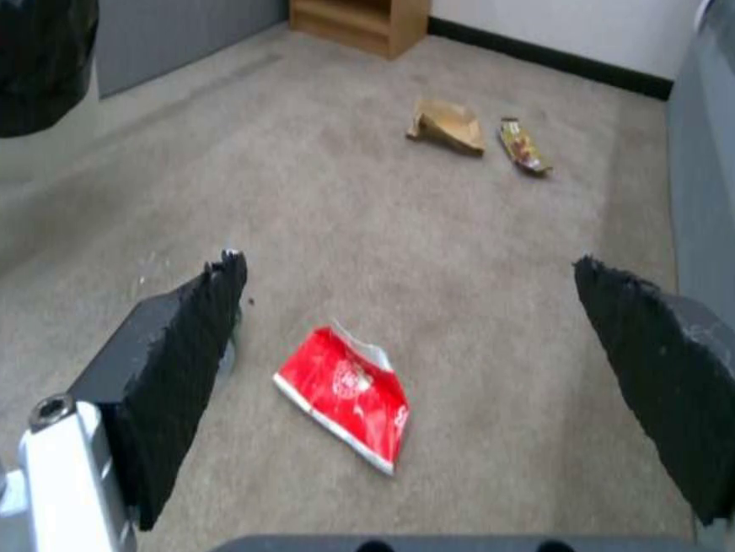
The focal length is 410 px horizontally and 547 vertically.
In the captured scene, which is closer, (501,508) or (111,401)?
(111,401)

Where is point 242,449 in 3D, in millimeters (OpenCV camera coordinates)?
(-140, 146, 467)

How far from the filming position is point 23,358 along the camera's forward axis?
0.523 m

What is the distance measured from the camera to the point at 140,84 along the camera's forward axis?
3.500ft

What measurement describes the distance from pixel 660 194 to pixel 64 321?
113.6 centimetres

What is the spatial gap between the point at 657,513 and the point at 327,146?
0.761m

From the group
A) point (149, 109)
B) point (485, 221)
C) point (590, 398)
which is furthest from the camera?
point (149, 109)

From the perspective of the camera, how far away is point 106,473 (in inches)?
2.76

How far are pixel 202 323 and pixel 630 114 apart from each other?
1.416 meters

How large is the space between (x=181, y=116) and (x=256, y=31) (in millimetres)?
543

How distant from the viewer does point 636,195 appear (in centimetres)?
89.4

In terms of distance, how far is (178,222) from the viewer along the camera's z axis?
718 millimetres

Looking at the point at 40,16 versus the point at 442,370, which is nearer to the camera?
the point at 40,16

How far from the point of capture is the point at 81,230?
68.4 cm

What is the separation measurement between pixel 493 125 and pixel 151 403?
110.5cm

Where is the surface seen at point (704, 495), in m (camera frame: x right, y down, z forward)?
(0.069, 0.033, 0.081)

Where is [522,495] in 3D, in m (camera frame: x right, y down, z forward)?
(0.174, 0.185, 0.456)

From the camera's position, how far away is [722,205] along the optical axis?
0.501m

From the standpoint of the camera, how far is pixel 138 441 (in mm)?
75

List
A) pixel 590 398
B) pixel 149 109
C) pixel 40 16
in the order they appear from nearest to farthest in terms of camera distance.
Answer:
pixel 40 16
pixel 590 398
pixel 149 109

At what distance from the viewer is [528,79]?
4.314ft

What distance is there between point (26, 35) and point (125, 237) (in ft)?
0.981

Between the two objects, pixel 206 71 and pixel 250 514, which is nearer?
pixel 250 514
